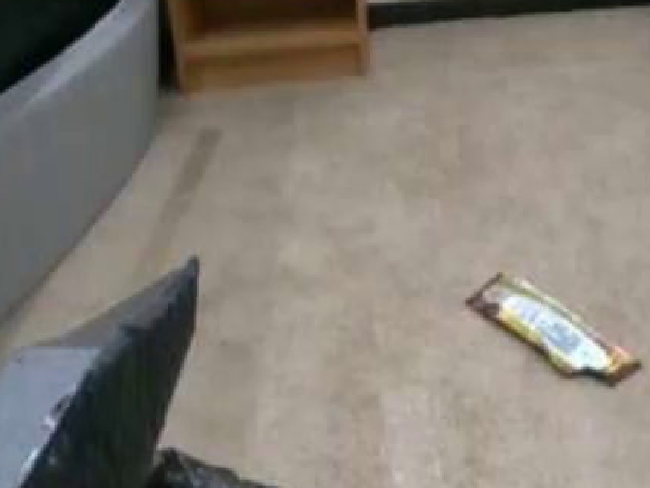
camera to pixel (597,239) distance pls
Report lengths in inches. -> 37.7
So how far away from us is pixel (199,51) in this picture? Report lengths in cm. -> 162.0
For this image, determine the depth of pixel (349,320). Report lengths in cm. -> 88.2
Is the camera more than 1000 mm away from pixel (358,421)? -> No
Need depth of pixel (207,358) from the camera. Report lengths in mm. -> 863
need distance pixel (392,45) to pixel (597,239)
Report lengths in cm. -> 87.8
